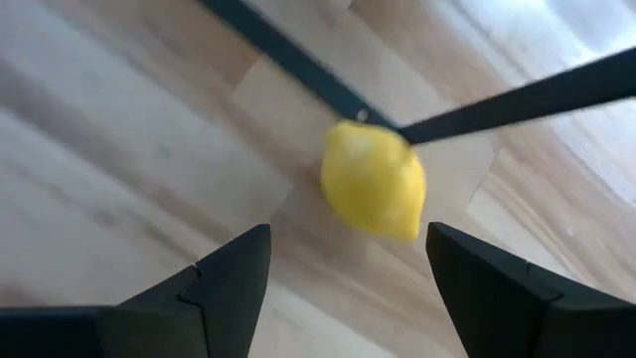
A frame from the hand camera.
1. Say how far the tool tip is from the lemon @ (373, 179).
about 29 millimeters
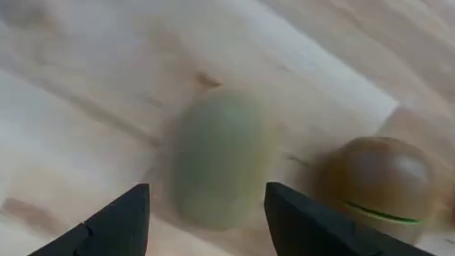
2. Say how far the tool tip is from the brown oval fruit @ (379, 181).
about 93 millimeters
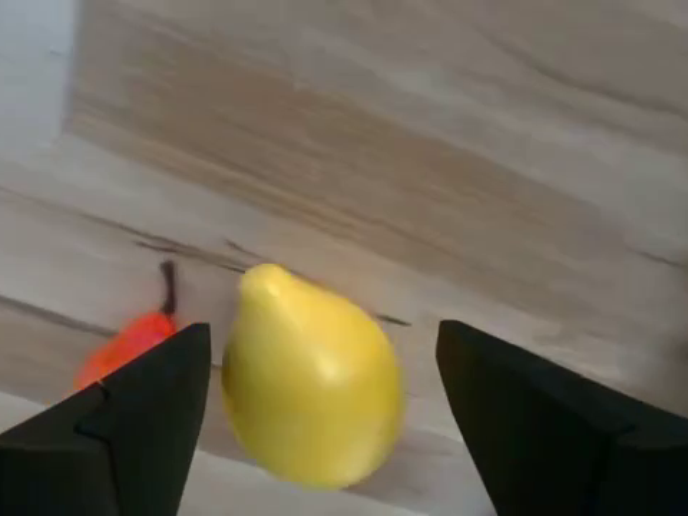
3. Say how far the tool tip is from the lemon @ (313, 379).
about 11 millimeters
